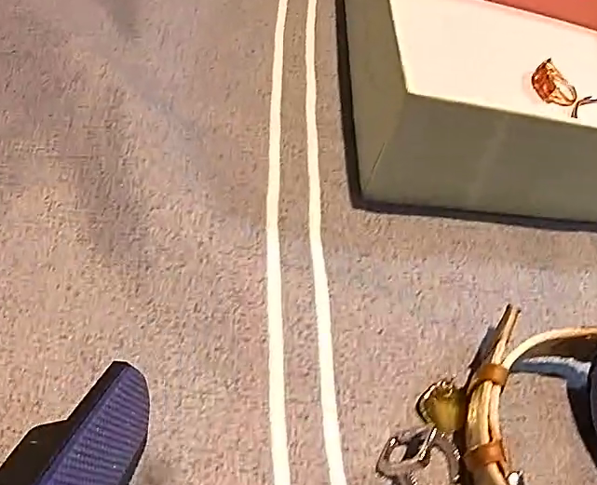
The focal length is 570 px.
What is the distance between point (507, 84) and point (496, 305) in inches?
4.74

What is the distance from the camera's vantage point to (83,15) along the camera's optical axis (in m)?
0.203

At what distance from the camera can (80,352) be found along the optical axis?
0.136 m

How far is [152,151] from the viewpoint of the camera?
0.566ft

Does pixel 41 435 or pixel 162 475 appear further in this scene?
pixel 162 475

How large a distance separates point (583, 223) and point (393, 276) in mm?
85

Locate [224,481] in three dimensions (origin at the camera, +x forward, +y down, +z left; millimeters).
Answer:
(124, 55, 18)

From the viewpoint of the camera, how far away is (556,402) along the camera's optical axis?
0.497 ft

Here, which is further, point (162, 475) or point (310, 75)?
point (310, 75)

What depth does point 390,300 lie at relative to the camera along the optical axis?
16.2 centimetres

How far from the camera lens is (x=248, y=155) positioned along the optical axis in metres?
0.182

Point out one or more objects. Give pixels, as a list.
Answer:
- gold ring (553, 81)

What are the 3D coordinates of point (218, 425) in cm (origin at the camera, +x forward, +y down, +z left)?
(13.2, 4.4, 2.0)

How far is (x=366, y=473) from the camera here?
13.2cm

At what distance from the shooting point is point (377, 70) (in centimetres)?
17.9

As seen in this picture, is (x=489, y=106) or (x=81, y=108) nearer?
(x=489, y=106)

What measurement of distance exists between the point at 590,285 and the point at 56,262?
0.170 metres

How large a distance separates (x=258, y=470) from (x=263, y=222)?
71 mm
